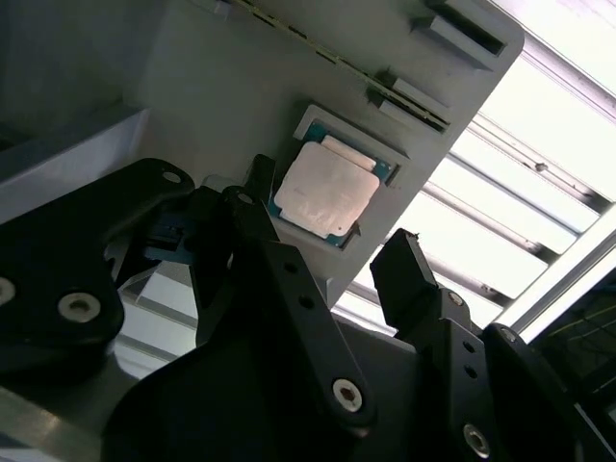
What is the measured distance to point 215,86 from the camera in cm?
18.1

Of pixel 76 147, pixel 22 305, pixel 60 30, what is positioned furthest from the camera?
pixel 60 30

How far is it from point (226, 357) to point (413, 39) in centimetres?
16.2

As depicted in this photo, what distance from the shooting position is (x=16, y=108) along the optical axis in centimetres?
18.6

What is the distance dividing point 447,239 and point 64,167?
0.196 meters

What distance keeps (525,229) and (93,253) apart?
230 mm

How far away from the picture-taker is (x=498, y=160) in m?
0.205

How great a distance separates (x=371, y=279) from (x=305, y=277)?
0.162m

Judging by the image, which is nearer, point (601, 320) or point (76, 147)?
point (76, 147)

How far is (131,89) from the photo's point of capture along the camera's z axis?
182mm

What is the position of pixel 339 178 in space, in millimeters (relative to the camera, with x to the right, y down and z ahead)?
(16, -25, 187)

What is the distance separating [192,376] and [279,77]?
0.495 ft

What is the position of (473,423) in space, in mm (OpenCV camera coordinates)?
(30, 35, 68)

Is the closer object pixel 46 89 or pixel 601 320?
pixel 46 89

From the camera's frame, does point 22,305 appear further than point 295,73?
No

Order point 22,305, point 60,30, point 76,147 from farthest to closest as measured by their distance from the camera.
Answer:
point 60,30
point 76,147
point 22,305

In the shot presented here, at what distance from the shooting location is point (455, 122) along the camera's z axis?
0.188 m

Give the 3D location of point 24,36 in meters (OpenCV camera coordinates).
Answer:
(-0.128, -0.088, 0.171)

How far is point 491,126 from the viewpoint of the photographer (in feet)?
0.644

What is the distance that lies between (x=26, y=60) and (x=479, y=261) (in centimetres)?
26.5

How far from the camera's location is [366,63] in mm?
176

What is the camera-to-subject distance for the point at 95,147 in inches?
5.85

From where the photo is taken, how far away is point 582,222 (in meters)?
0.223
